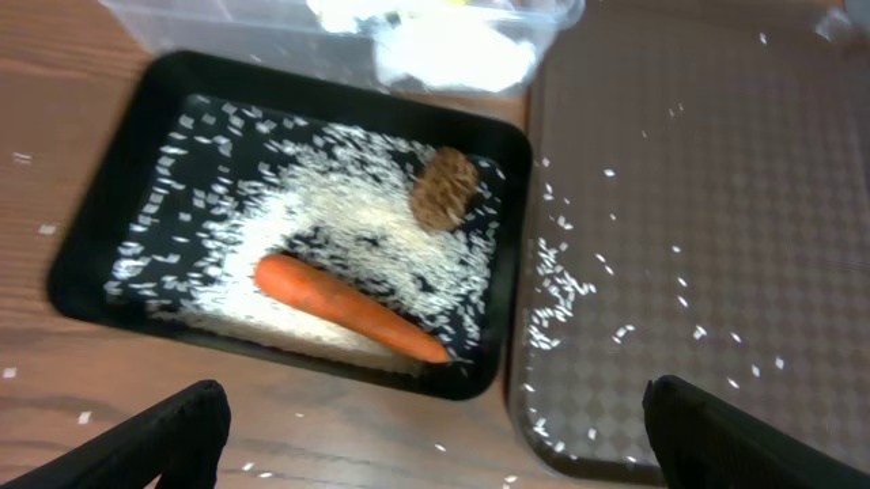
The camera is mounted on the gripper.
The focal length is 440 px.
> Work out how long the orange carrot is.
5.2 in
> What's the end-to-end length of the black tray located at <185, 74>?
11.1 in
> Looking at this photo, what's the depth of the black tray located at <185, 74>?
12.5 in
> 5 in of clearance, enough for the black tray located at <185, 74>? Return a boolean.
false
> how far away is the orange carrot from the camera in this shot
10.8 in
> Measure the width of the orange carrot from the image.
0.9 in
